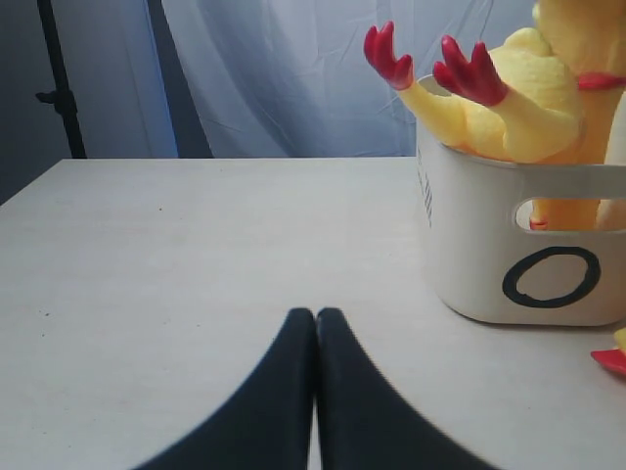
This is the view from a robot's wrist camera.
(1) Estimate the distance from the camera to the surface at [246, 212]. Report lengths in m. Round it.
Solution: 0.58 m
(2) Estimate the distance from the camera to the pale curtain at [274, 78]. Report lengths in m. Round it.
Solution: 0.93 m
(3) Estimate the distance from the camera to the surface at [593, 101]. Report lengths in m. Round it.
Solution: 0.33 m
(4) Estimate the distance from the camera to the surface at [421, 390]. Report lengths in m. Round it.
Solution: 0.34 m
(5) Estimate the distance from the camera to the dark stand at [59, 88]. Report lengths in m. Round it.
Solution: 0.82 m
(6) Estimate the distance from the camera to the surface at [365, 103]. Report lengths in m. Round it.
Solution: 0.91 m
